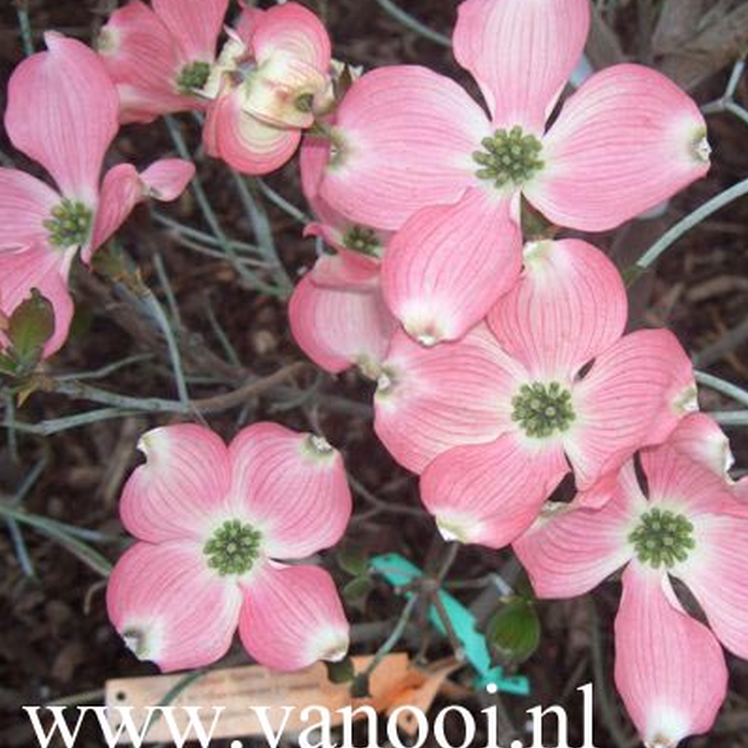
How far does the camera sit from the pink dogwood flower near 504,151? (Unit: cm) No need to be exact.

I'd estimate 43 cm.

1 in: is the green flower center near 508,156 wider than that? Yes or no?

no

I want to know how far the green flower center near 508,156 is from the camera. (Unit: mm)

It's roughly 430 mm from the lens.

